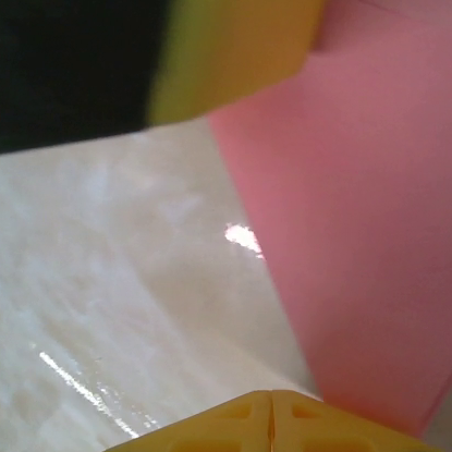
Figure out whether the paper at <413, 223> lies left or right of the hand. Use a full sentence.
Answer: To bring the tool in line with the paper at <413, 223>, nudge it right.
